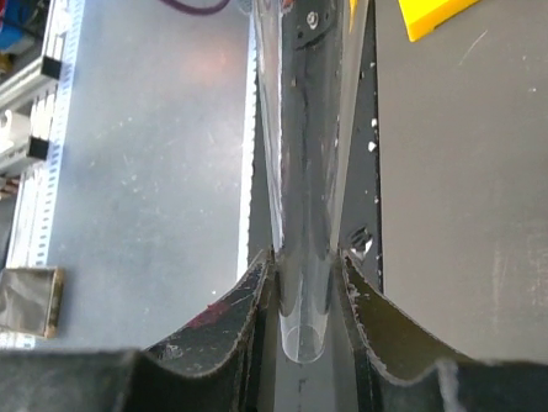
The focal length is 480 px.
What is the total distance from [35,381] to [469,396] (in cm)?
2.9

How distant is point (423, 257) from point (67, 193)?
0.480 metres

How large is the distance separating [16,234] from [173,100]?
0.356 metres

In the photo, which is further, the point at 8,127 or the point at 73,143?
the point at 8,127

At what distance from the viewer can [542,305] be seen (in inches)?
9.29

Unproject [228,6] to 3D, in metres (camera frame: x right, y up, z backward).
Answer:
(-0.044, 0.193, -0.468)

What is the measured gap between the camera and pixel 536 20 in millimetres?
263

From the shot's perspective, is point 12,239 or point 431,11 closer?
point 431,11

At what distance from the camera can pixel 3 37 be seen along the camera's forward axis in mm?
3246

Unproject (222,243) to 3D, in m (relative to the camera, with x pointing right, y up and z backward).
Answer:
(-0.042, -0.031, -0.406)

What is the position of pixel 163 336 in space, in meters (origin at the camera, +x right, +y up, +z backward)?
(-0.096, -0.114, -0.435)

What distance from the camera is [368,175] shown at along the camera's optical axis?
32.2cm

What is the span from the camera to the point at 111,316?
49.6cm

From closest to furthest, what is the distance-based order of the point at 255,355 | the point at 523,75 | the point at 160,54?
the point at 255,355, the point at 523,75, the point at 160,54

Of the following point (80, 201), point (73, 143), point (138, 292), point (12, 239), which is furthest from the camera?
point (12, 239)

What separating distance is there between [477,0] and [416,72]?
0.057 metres

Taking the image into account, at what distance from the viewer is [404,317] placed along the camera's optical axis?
91mm

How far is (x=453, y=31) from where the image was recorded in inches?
11.76

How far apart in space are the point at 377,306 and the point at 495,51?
24.2 centimetres

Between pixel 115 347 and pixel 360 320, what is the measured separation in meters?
0.457

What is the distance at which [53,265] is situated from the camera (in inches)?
23.73

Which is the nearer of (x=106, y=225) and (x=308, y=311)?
(x=308, y=311)

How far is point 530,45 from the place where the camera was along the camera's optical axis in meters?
0.263
